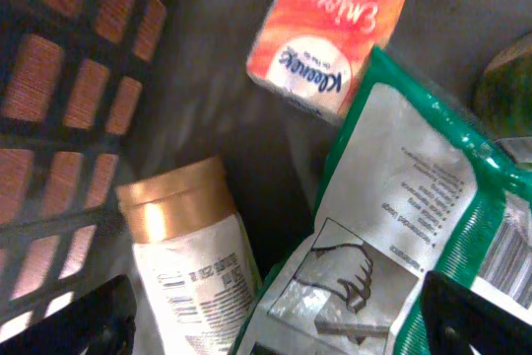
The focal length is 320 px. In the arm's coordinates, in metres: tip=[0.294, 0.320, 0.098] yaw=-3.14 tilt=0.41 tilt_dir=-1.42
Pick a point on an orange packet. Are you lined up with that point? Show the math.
Orange packet: pixel (319, 35)
Where the gripper would land: (279, 273)
Gap right in the picture ≈ 0.014 m
Gap up in the picture ≈ 0.094 m
Picture right, in the arm's axes = (cos(yaw), sin(yaw)) = (cos(-3.14), sin(-3.14)) = (-1.000, -0.002)
Picture up, in the arm's axes = (-sin(yaw), cos(yaw)) = (0.002, -1.000)
Move = gap right × picture right + gap up × picture up = 0.014 × (-1.000, -0.002) + 0.094 × (0.002, -1.000) = (-0.014, -0.094) m
Target = tip + move = (0.294, 0.320) + (-0.014, -0.094) = (0.280, 0.226) m
Length of the move = √((-0.014)² + (-0.094)²) = 0.095 m
Lined up (within 0.02 m)? 0.095 ≥ 0.02, so no
